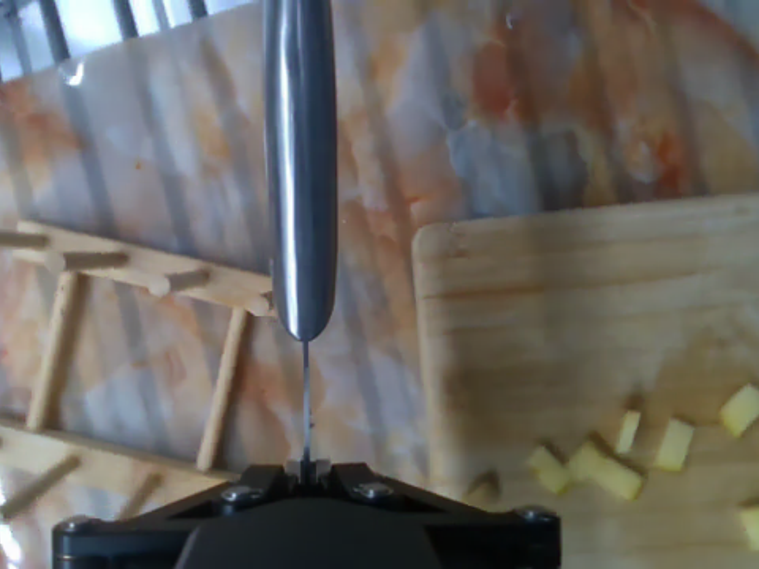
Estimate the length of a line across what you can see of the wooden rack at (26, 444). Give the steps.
True span ≈ 13.4 cm
Opposite edges: (60, 480), (118, 242)
Apparent span = sqrt((118 - 60)^2 + (480 - 242)^2) = 245 px
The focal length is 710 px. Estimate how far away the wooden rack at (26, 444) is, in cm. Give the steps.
Distance from the camera = focal length * true span / apparent span = 710 * 13.4 / 245 = 38.8 cm
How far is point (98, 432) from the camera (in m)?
0.399
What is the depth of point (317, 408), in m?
0.396
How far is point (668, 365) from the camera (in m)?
0.375
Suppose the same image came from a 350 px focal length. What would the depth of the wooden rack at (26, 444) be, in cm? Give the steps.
Distance from the camera = focal length * true span / apparent span = 350 * 13.4 / 245 = 19.1 cm
